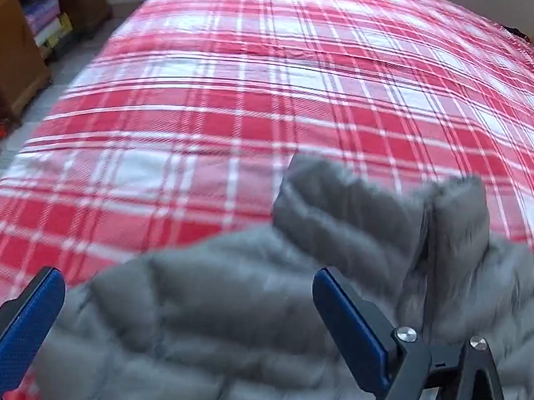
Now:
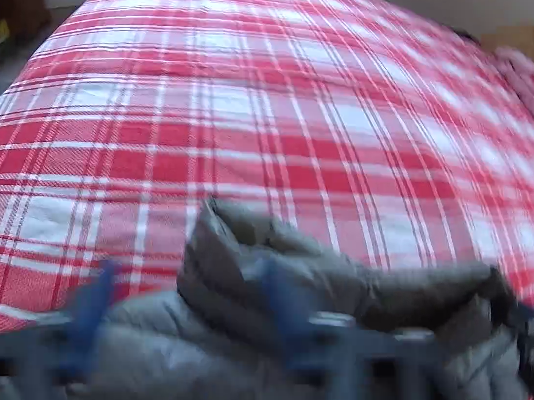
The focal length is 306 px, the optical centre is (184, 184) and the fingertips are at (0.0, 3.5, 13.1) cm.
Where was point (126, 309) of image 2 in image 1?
[222, 242]
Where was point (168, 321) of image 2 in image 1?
[264, 250]
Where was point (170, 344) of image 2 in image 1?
[265, 269]
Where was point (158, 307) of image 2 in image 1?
[254, 239]
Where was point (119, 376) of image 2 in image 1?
[215, 298]
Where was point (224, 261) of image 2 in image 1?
[317, 198]
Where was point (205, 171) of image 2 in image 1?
[287, 133]
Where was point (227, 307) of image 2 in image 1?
[318, 234]
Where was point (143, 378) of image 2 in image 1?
[238, 300]
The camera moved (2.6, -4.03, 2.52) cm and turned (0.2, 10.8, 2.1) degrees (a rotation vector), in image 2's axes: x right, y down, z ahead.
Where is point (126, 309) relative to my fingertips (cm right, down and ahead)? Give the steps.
In image 1: (222, 242)
Lens distortion: too large to triangulate
Estimated depth ≈ 17.5 cm
Right of the camera ≈ -3.6 cm
Down from the camera ≈ 7.8 cm
From the fingertips = (right, down, depth) - fingertips = (-3.6, 7.8, 17.5) - (0.0, 3.5, 13.1) = (-3.6, 4.3, 4.4) cm
Is that point where the fingertips would close? no
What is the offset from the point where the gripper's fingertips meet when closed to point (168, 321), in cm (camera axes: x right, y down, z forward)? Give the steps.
In image 1: (264, 250)
Lens distortion: too large to triangulate
Estimated depth ≈ 16.7 cm
Right of the camera ≈ -0.9 cm
Down from the camera ≈ 8.1 cm
From the fingertips = (right, down, depth) - fingertips = (-0.9, 8.1, 16.7) - (0.0, 3.5, 13.1) = (-0.9, 4.6, 3.6) cm
Is that point where the fingertips would close? no
